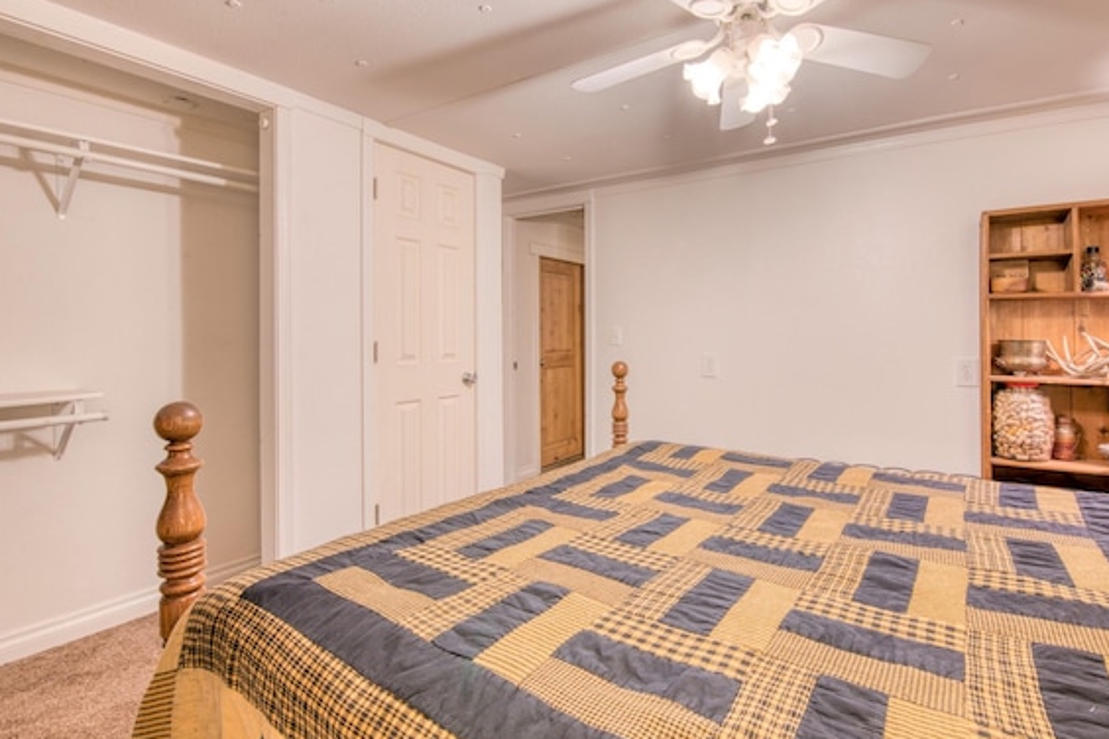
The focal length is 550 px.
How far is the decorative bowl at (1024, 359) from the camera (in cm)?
252.5
